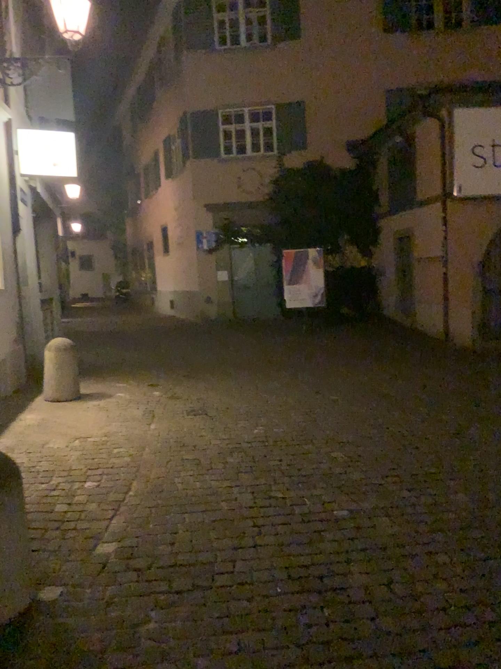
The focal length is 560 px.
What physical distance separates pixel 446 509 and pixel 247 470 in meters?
1.36

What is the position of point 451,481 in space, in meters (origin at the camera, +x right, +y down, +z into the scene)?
(1.38, 1.05, 3.80)

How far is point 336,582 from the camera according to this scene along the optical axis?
8.44 feet

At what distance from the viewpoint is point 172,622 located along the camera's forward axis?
2.29m

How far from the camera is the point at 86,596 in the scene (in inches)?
97.6

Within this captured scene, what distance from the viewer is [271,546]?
292 centimetres

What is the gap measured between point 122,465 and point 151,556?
1365mm

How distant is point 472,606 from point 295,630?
2.66 ft

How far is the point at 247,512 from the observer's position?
10.9 feet

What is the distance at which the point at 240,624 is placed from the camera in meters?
2.27

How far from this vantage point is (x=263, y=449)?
443cm

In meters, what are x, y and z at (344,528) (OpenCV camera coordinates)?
(0.53, 1.13, 3.12)

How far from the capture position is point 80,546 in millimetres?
2916

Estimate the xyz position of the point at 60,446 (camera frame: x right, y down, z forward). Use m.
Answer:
(-1.54, 0.97, 4.52)

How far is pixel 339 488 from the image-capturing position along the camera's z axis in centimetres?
368
